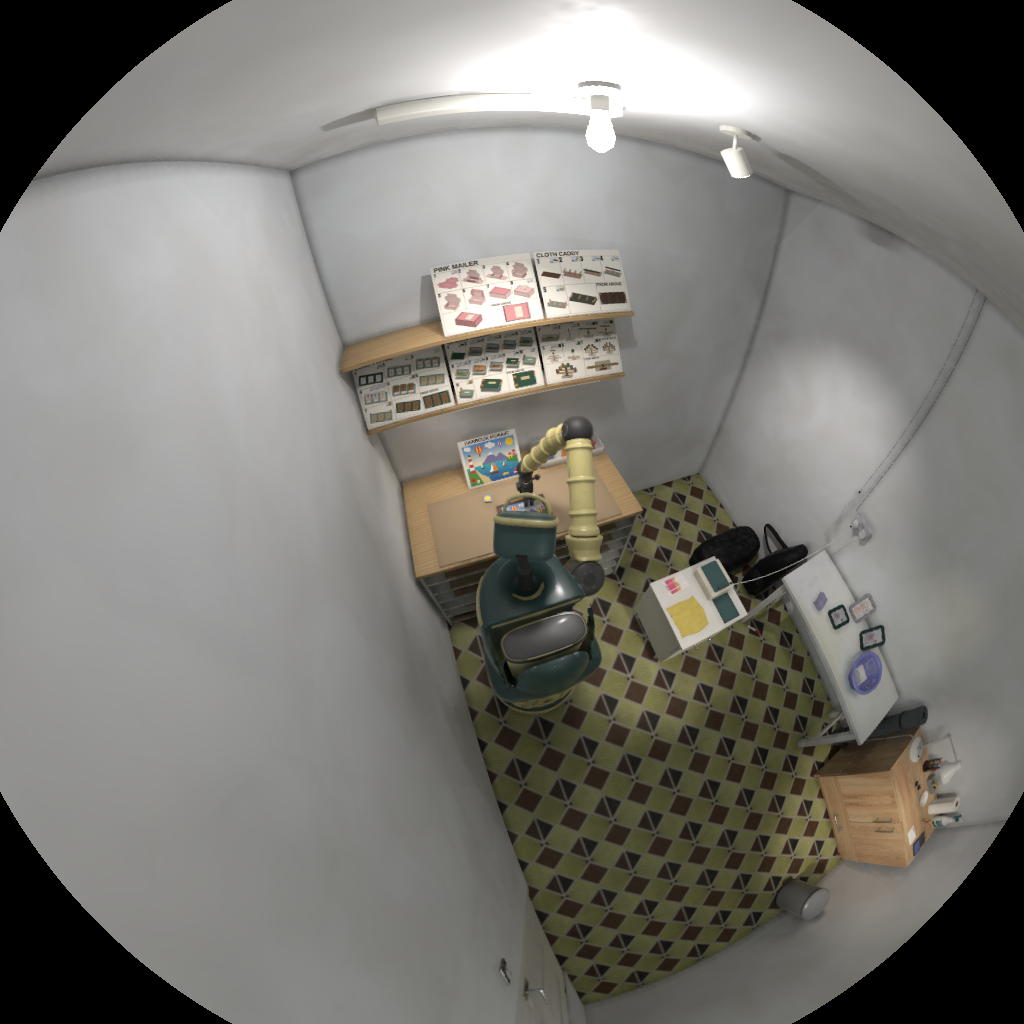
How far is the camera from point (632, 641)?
7.222 ft

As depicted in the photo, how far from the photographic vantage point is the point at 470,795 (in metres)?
1.18

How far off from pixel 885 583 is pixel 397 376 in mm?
2947

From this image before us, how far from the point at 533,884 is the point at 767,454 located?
332.1cm

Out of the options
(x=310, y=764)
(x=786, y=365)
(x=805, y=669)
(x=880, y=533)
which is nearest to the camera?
(x=310, y=764)

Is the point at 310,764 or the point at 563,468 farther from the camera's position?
the point at 563,468

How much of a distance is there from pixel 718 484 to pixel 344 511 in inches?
117.98

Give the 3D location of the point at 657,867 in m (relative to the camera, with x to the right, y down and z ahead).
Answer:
(0.901, 2.201, 1.235)

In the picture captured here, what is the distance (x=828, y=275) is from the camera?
1.07m

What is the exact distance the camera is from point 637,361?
6.087 ft

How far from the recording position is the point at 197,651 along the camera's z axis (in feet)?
0.88

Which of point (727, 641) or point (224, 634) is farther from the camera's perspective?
point (727, 641)

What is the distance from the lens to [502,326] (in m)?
1.27

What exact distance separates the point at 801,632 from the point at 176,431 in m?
3.41

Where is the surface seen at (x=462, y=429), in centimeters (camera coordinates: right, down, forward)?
(-27.6, -46.0, 191.3)

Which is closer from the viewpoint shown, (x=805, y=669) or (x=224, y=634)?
(x=224, y=634)

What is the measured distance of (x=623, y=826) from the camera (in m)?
1.46

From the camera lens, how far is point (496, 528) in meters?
0.89

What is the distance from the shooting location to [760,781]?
57.08 inches

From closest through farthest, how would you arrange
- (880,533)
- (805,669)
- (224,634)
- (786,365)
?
(224,634), (880,533), (786,365), (805,669)

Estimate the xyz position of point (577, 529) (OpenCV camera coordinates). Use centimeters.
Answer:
(22.2, 5.9, 118.0)

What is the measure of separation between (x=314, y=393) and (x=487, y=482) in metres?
1.21

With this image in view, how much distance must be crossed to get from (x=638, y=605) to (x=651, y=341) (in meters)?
1.63
